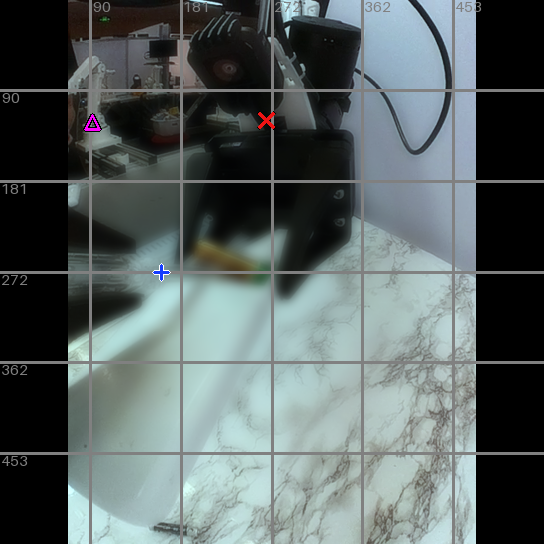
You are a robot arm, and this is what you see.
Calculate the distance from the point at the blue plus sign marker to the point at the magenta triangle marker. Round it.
1.09 m.

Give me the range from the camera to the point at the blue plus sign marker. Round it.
0.10 m.

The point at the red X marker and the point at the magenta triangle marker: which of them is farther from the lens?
The point at the magenta triangle marker.

